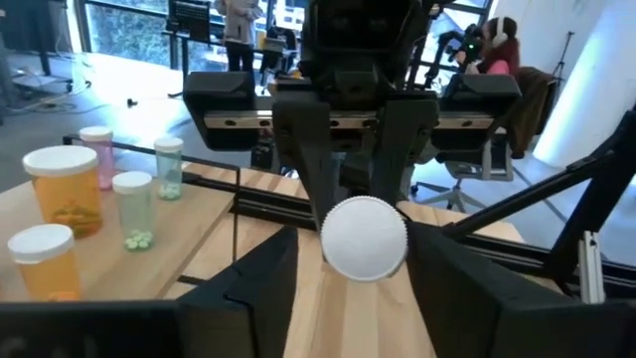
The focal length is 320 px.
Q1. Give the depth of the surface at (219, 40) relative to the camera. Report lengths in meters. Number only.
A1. 4.0

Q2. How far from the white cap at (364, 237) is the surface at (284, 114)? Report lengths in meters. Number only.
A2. 0.1

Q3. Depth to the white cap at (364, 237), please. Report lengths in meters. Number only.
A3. 0.1

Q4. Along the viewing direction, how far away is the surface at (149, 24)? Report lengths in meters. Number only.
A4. 4.2

